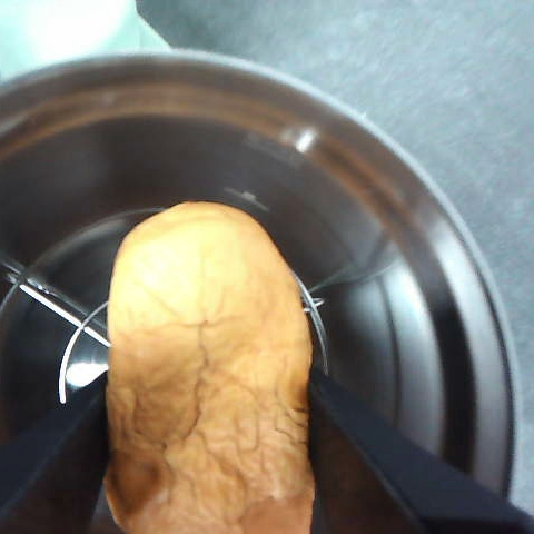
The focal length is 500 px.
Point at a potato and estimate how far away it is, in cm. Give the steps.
Pixel: (208, 388)
Opposite edges: (109, 367), (309, 367)
Size in the image = 309 - 109 = 200 px
Real size ≈ 4.2 cm
Distance = focal length × real size / size in the image = 500 × 4.2 / 200 = 10.5 cm
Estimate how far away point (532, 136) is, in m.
0.276
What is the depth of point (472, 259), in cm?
11.0
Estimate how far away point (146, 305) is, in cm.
10.1
